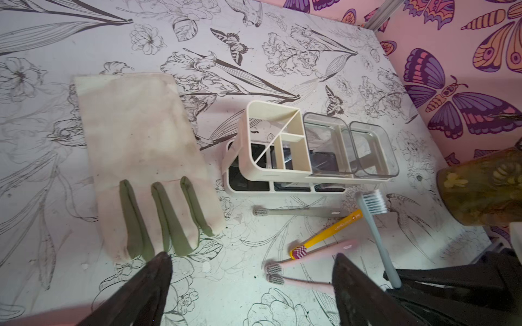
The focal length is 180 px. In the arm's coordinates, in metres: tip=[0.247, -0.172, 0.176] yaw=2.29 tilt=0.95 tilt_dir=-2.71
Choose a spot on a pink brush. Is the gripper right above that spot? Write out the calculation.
Pink brush: at (274, 267)
Spot straight below the gripper: (205, 254)
Gap right in the image ≈ 0.097 m
Gap up in the image ≈ -0.016 m
Image right, in the arm's axes = (cos(yaw), sin(yaw)) = (cos(2.29), sin(2.29)) = (-0.659, 0.752)
Image up, in the arm's axes = (-sin(yaw), cos(yaw)) = (-0.752, -0.659)
Move = gap right × image right + gap up × image up = 0.097 × (-0.659, 0.752) + (-0.016) × (-0.752, -0.659) = (-0.052, 0.083) m
Goal = tip + move = (0.247, -0.172) + (-0.052, 0.083) = (0.195, -0.089) m
Distance to move = √((-0.052)² + 0.083²) = 0.098 m
Lined up (within 0.02 m)? 0.098 ≥ 0.02, so no
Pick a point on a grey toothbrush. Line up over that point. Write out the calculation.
Grey toothbrush: at (370, 200)
Spot straight below the gripper: (205, 254)
Gap right in the image ≈ 0.095 m
Gap up in the image ≈ 0.037 m
Image right, in the arm's axes = (cos(yaw), sin(yaw)) = (cos(2.29), sin(2.29)) = (-0.659, 0.752)
Image up, in the arm's axes = (-sin(yaw), cos(yaw)) = (-0.752, -0.659)
Move = gap right × image right + gap up × image up = 0.095 × (-0.659, 0.752) + 0.037 × (-0.752, -0.659) = (-0.090, 0.047) m
Goal = tip + move = (0.247, -0.172) + (-0.090, 0.047) = (0.157, -0.125) m
Distance to move = √((-0.090)² + 0.047²) = 0.102 m
Lined up to begin with (within 0.02 m)? 0.102 ≥ 0.02, so no
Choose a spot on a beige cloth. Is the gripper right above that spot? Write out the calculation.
Beige cloth: at (142, 147)
Spot straight below the gripper: (205, 254)
Gap right in the image ≈ -0.097 m
Gap up in the image ≈ 0.121 m
Image right, in the arm's axes = (cos(yaw), sin(yaw)) = (cos(2.29), sin(2.29)) = (-0.659, 0.752)
Image up, in the arm's axes = (-sin(yaw), cos(yaw)) = (-0.752, -0.659)
Move = gap right × image right + gap up × image up = -0.097 × (-0.659, 0.752) + 0.121 × (-0.752, -0.659) = (-0.027, -0.153) m
Goal = tip + move = (0.247, -0.172) + (-0.027, -0.153) = (0.220, -0.325) m
Distance to move = √((-0.027)² + (-0.153)²) = 0.155 m
Lined up (within 0.02 m)? 0.155 ≥ 0.02, so no
